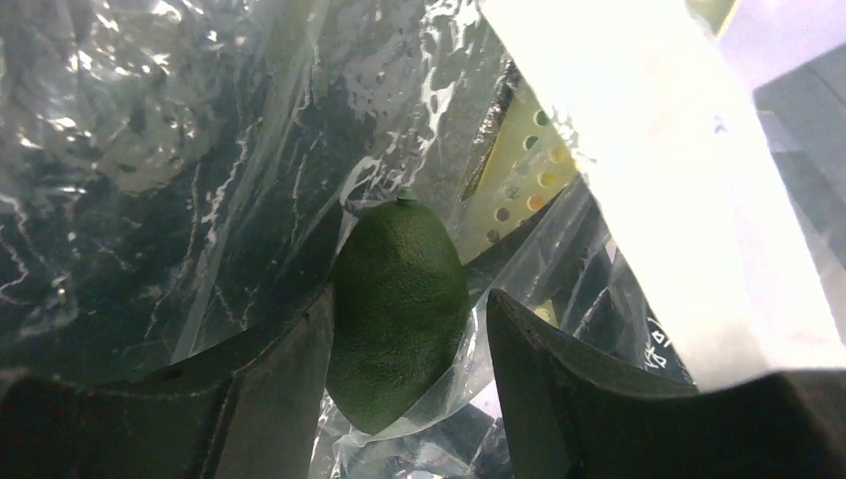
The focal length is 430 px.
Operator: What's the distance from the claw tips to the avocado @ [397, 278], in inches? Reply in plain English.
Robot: I'd put it at 0.6 inches.
